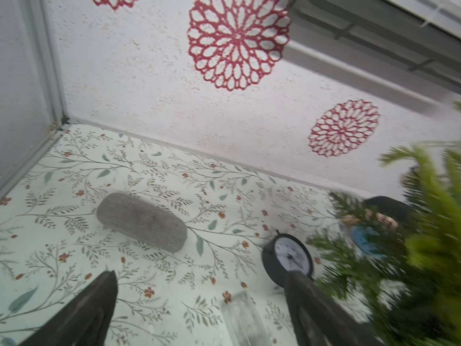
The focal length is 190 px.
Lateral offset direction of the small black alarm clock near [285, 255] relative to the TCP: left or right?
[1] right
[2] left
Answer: [1] right
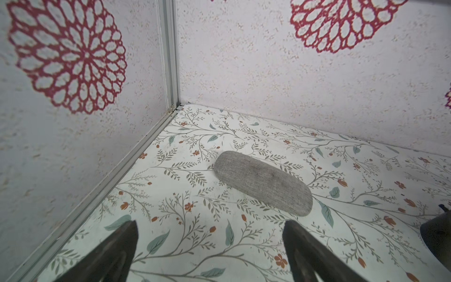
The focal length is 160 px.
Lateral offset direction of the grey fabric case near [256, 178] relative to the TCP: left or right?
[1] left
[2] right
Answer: [2] right
